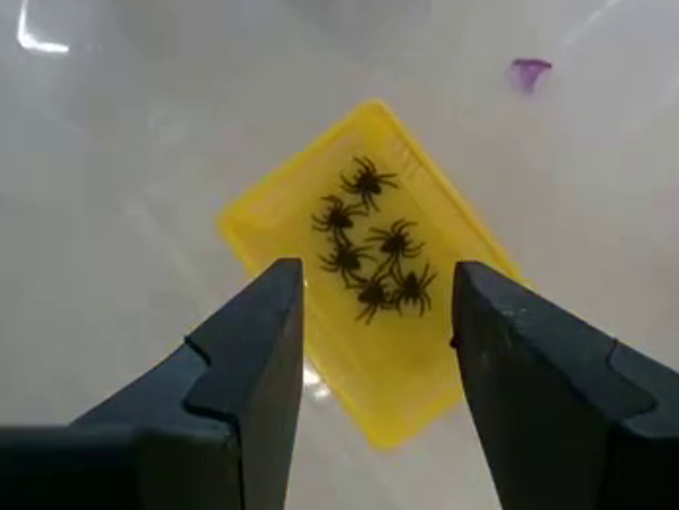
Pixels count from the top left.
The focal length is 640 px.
forward gap from the jaw tips along the gripper's axis to the yellow basket at x=367, y=310 (millimetres) = 236
Camera frame vertical offset sign from the gripper axis for the yellow basket at x=367, y=310 = down
